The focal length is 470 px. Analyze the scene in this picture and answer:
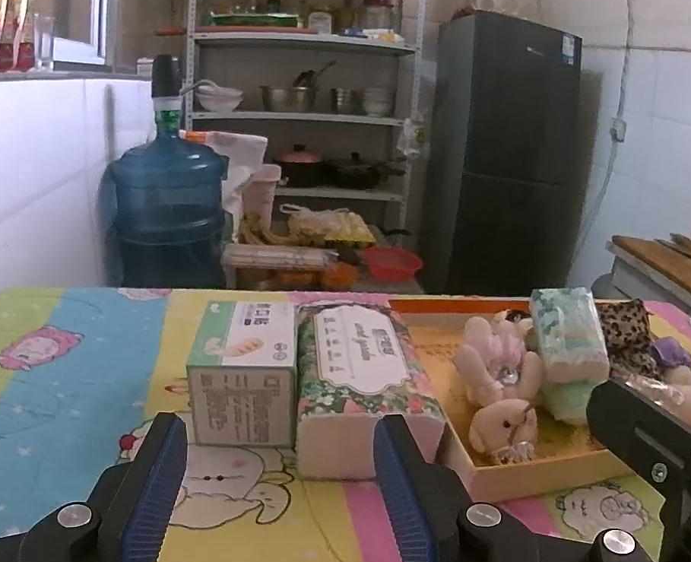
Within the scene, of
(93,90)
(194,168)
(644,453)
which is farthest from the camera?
(194,168)

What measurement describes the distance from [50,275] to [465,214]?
1712 mm

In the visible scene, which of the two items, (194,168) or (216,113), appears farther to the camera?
(216,113)

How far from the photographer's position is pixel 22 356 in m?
0.347

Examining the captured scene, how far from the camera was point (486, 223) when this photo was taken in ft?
6.700

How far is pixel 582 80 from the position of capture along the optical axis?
2.025 metres

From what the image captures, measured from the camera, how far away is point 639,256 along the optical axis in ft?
3.687

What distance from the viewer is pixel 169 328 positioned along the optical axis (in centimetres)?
41.8

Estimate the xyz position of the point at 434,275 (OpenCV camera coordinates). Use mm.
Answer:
(432, -27, 2252)

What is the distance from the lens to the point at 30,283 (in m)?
0.583

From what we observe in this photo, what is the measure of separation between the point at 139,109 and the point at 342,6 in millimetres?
1370

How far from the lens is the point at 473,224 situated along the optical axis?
203.5cm

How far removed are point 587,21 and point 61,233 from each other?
2.451 meters

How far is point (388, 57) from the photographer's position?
2.175 m

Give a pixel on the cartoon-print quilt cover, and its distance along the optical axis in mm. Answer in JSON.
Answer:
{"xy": [49, 389], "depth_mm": 309}

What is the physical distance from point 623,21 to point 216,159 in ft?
6.427

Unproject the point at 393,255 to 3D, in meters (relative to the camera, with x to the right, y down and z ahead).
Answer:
(0.146, -0.079, 1.427)

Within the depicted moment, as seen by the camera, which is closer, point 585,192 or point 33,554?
point 33,554
